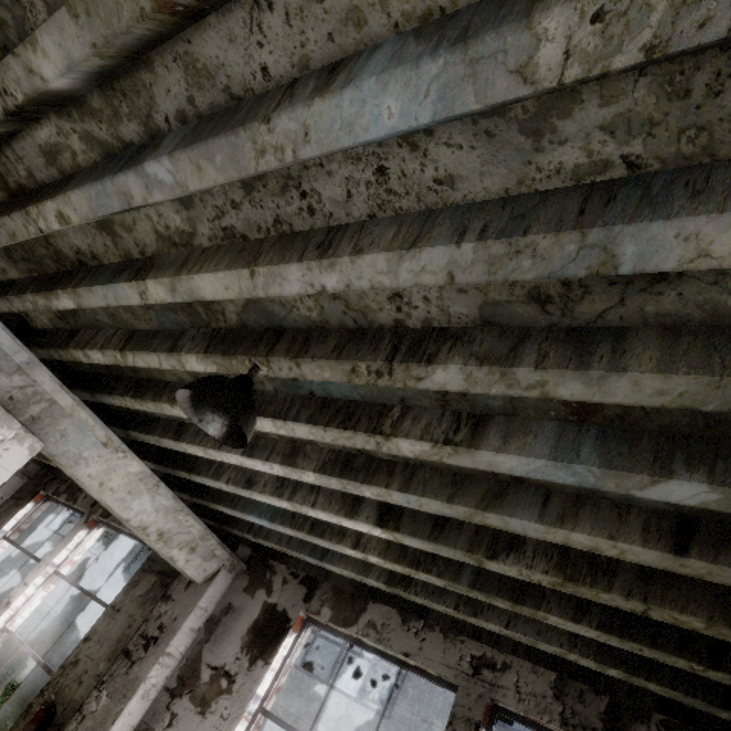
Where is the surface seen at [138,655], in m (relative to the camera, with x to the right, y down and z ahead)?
(-2.24, 2.85, 5.17)

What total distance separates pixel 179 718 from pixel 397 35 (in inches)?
223

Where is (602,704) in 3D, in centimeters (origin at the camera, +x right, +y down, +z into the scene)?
(165, 234, 352)

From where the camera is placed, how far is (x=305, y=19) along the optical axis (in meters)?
1.38

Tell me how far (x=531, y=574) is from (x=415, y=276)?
80.2 inches

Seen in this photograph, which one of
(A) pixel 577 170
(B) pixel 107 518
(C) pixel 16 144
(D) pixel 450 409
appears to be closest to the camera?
(A) pixel 577 170

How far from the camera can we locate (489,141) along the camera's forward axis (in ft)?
4.50

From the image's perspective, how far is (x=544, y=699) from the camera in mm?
3684

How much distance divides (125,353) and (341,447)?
1.63 meters

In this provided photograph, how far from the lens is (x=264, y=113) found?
4.96ft

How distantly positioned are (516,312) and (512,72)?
2.87 ft

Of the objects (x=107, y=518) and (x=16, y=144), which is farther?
(x=107, y=518)

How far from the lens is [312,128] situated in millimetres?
1440

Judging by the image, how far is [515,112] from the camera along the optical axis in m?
1.28

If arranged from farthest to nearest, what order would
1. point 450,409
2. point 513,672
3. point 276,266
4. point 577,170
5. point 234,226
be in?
point 513,672
point 450,409
point 234,226
point 276,266
point 577,170

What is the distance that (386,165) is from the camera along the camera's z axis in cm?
160

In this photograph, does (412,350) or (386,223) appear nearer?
(386,223)

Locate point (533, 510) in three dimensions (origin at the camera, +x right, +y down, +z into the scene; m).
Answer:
(0.83, 0.71, 2.45)

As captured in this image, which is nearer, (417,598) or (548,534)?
(548,534)

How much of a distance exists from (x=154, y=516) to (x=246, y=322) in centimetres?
311

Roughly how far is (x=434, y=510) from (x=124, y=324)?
2.49 metres

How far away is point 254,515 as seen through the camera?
4.77m

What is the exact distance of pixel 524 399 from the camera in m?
2.08
